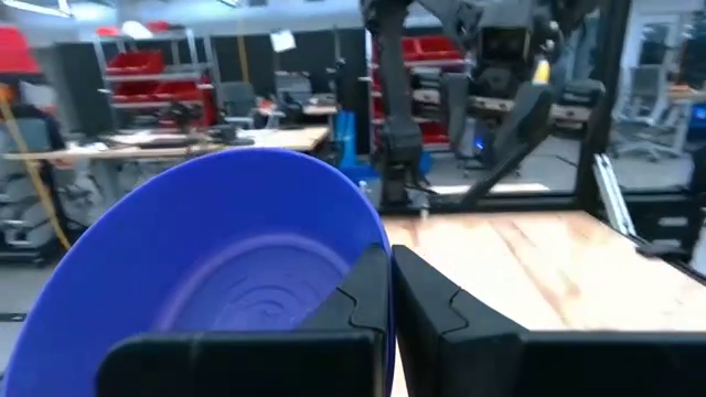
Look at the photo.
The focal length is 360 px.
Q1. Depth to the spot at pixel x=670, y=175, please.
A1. Depth: 3.058 metres.

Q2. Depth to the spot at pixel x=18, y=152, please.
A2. Depth: 2.051 metres.

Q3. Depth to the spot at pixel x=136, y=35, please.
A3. Depth: 3.650 metres.

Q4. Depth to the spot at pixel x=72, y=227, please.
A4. Depth: 2.515 metres.

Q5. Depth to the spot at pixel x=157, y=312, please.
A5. Depth: 0.144 metres.

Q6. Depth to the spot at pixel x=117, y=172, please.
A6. Depth: 2.403 metres.

